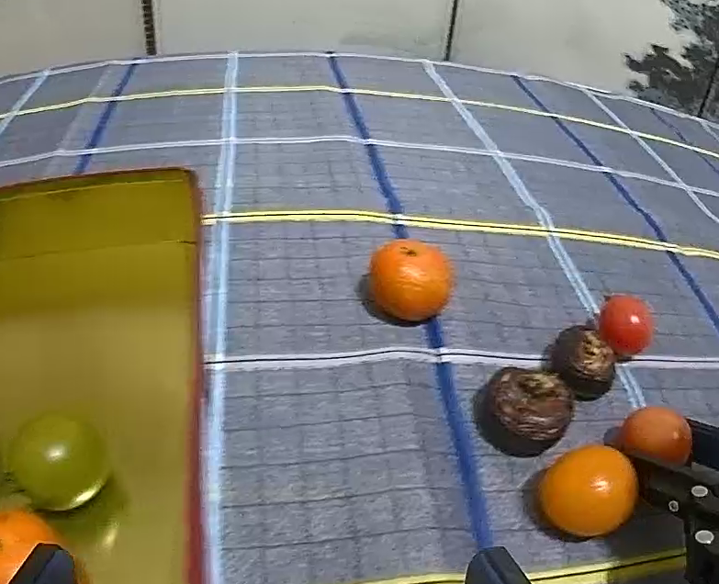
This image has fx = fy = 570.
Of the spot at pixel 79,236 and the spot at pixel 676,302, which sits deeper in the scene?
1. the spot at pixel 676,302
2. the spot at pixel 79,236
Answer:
1
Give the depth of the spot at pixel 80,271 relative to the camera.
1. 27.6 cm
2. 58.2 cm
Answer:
1
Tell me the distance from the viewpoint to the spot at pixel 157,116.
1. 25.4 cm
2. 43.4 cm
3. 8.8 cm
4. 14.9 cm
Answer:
2
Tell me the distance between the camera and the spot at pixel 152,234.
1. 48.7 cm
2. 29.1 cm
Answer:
2
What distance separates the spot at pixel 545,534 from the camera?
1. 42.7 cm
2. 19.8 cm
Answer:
2
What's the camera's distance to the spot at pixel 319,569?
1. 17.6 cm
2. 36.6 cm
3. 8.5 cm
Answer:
1
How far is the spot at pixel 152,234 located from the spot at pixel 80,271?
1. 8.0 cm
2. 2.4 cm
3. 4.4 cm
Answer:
3
